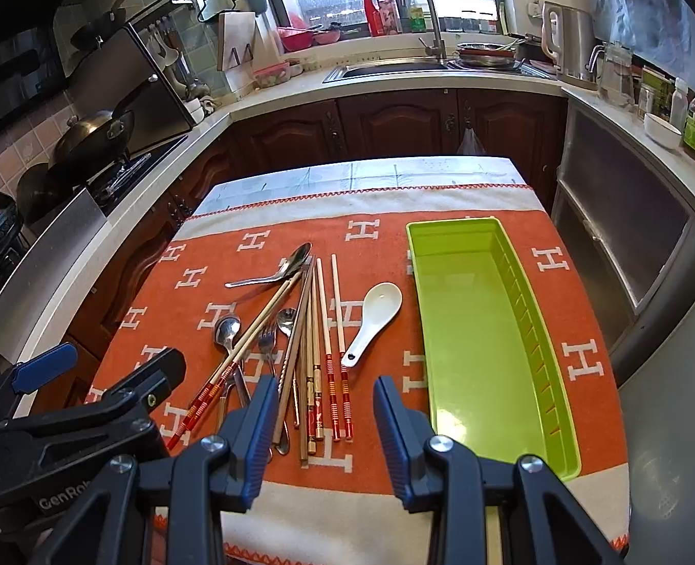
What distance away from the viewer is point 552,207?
0.944 m

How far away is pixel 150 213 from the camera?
57.1 cm

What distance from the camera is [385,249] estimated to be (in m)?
0.412

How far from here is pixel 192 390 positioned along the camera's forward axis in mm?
310

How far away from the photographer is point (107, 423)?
0.077 meters

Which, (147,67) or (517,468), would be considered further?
(147,67)

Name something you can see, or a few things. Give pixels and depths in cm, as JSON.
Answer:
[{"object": "green tray", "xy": [472, 307], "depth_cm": 32.1}]

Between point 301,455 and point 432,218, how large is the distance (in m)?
0.356

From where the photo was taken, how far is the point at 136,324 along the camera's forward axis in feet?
1.323

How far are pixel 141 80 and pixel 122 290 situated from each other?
2.202ft

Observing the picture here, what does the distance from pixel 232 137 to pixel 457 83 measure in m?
0.723

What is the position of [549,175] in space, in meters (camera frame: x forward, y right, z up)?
(0.895, 0.717, 0.387)

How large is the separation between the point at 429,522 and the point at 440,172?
0.535m

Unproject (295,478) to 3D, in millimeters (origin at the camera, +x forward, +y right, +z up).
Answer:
(233, -44, -171)

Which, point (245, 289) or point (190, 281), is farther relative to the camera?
point (190, 281)

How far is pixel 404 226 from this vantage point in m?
0.439

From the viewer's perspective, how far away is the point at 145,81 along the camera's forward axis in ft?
1.476
